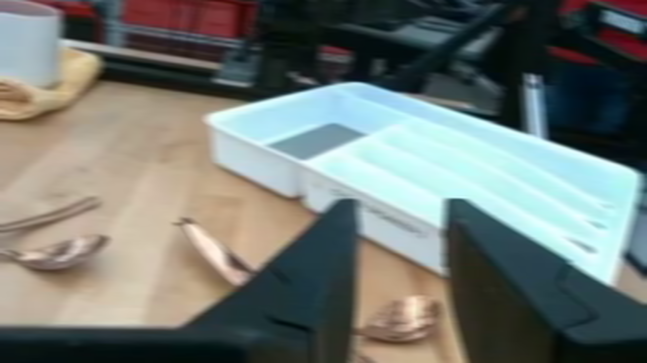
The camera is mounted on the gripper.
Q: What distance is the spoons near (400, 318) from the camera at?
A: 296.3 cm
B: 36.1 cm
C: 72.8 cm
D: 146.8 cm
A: B
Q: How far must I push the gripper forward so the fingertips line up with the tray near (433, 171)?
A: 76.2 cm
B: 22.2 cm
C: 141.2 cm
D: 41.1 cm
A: D
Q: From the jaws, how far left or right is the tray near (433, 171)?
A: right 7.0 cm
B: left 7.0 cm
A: A
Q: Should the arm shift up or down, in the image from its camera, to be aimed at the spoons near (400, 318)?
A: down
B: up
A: A
